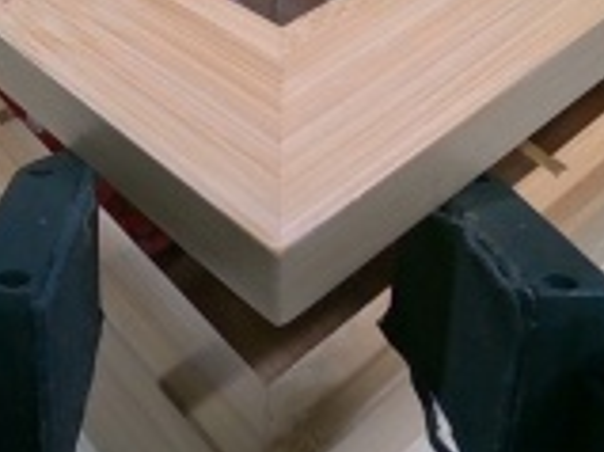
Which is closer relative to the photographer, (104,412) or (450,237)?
(450,237)

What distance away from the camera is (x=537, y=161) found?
152mm

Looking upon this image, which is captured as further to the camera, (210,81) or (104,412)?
(104,412)

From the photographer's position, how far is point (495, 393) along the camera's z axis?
0.077 metres

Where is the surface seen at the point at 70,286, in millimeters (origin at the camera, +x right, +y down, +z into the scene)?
(-23, 6, 79)

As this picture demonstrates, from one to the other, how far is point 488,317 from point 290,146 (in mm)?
24

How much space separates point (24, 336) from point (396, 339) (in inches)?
2.08

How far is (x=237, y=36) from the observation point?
3.64 inches

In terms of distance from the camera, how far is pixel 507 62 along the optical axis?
92 millimetres

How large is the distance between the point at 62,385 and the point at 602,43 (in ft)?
0.237

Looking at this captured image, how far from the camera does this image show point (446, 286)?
88mm

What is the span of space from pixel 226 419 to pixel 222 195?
49mm

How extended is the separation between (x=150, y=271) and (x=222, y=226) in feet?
0.136

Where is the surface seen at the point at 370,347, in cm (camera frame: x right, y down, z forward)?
(0.9, 1.7, 12.0)

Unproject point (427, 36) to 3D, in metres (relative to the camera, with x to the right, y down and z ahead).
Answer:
(0.014, -0.021, 0.093)

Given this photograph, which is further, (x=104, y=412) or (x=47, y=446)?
(x=104, y=412)

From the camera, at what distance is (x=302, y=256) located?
78 millimetres

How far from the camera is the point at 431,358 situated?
0.094m

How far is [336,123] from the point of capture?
0.085 m

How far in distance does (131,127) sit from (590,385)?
0.049 metres

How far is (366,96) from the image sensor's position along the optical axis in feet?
0.286
